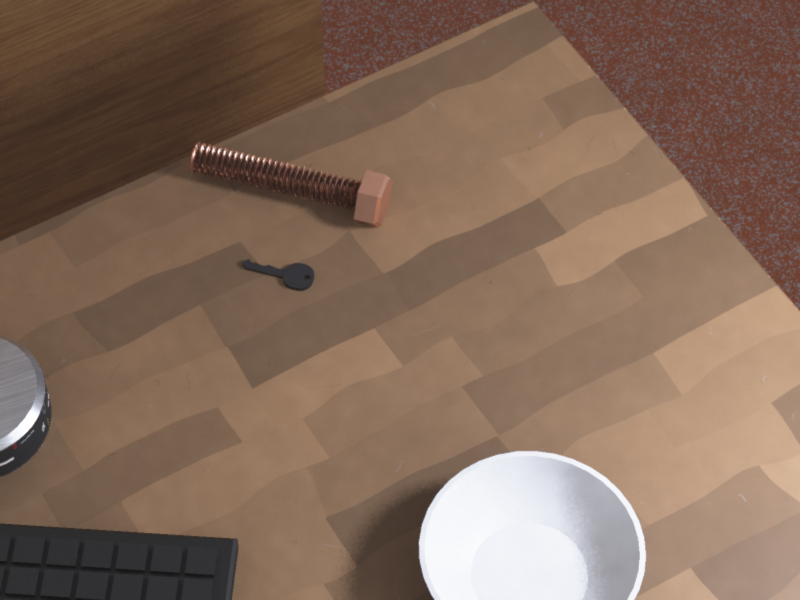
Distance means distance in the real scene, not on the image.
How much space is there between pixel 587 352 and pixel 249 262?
21.3 centimetres

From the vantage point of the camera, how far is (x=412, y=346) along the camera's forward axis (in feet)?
3.992

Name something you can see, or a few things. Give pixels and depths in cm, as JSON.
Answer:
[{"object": "key", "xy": [288, 274], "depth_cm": 124.2}]

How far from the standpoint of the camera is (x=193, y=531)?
3.759ft

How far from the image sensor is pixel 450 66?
1342 millimetres

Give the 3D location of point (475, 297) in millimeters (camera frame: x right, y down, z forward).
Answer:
(46, -2, 1237)

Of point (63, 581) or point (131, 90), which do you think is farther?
point (131, 90)

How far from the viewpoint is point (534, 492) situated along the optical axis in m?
1.144

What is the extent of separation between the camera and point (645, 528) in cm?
114.8

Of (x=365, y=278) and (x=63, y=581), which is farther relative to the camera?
(x=365, y=278)

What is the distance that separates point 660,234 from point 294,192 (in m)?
0.227

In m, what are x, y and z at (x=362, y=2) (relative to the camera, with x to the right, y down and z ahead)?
(-0.047, -0.372, 2.560)

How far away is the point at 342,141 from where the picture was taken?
1306 mm

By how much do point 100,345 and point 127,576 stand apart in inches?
6.49

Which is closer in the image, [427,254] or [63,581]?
[63,581]

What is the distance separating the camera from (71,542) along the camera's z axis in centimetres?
112.2

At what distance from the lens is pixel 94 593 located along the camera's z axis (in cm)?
110.5

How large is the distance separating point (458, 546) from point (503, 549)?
26 millimetres
